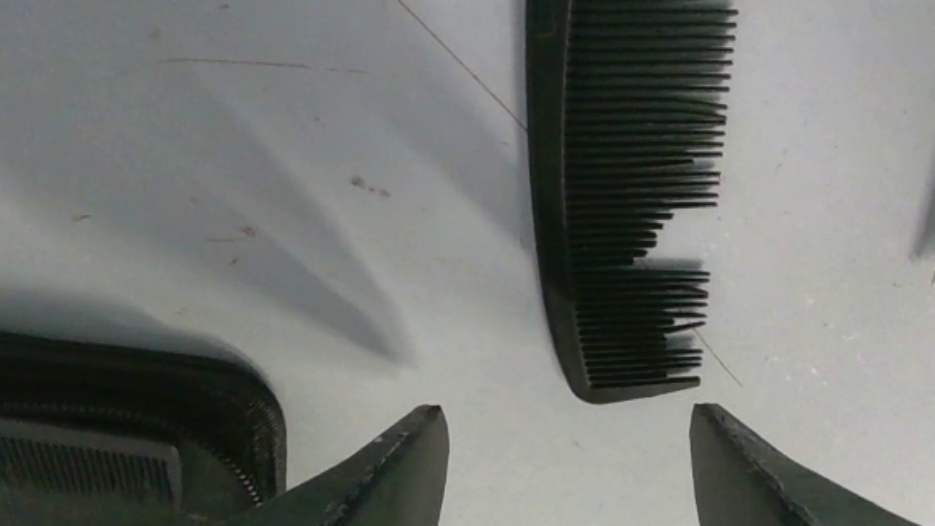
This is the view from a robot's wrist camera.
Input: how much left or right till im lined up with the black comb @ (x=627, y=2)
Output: 0.4 in right, approximately.
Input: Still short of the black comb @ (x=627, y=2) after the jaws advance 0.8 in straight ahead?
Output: Yes.
